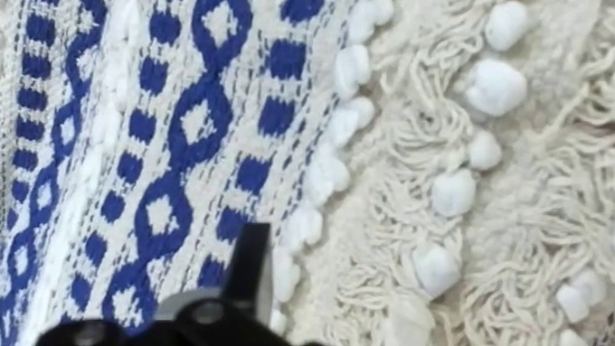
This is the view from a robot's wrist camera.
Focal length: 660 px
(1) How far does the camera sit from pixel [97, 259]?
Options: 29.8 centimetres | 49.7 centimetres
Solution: 29.8 centimetres
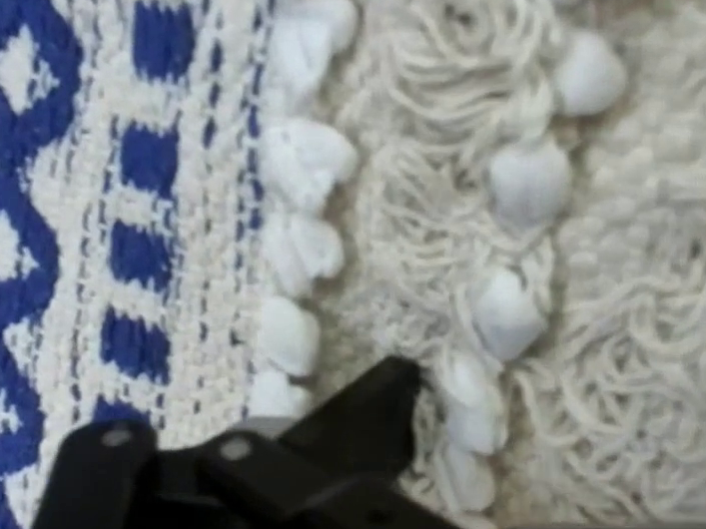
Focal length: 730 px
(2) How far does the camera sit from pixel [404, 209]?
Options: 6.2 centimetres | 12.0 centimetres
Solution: 12.0 centimetres
